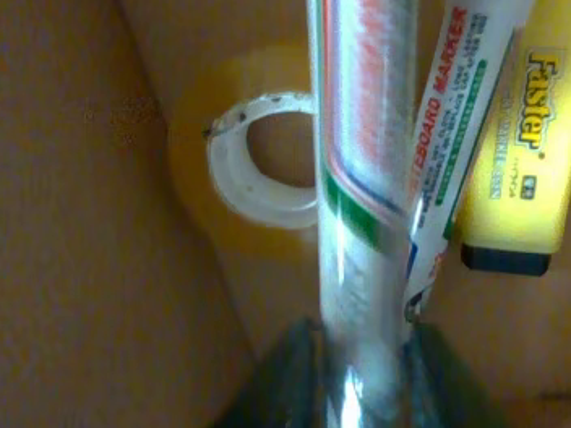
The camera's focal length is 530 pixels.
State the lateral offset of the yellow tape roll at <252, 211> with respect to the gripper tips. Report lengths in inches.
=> My estimate is 1.1 in left.
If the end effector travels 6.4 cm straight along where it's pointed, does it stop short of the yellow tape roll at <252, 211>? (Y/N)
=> N
